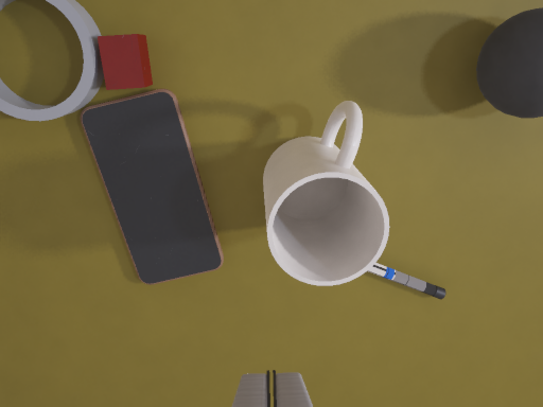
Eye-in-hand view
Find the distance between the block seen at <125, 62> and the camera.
312mm.
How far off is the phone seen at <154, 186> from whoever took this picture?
361mm.
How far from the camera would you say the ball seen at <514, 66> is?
290mm.
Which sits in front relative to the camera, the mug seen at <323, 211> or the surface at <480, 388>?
The mug seen at <323, 211>.
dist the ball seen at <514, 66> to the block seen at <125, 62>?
257mm.
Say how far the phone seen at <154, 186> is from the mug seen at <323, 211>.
140mm.
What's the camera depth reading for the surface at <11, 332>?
408mm.
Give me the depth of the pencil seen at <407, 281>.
396mm.
